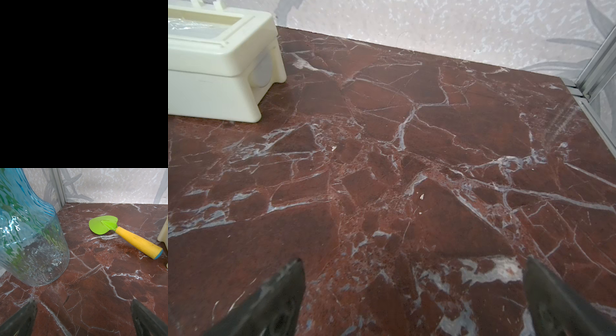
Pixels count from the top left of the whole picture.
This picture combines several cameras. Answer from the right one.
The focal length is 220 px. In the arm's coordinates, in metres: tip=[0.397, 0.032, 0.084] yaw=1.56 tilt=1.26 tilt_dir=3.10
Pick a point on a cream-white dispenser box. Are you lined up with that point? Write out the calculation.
Cream-white dispenser box: pixel (192, 67)
Spot straight below the gripper: (398, 308)
Error right in the image ≈ -0.190 m
Error up in the image ≈ 0.139 m
Image right, in the arm's axes = (cos(yaw), sin(yaw)) = (cos(1.56), sin(1.56)) = (0.011, 1.000)
Image up, in the arm's axes = (-sin(yaw), cos(yaw)) = (-1.000, 0.011)
Move = error right · image right + error up · image up = -0.190 · (0.011, 1.000) + 0.139 · (-1.000, 0.011) = (-0.141, -0.188) m
New position = tip + move = (0.397, 0.032) + (-0.141, -0.188) = (0.256, -0.156) m
Length of the move = √((-0.141)² + (-0.188)²) = 0.235 m
Lined up (within 0.02 m)? 0.235 ≥ 0.02, so no
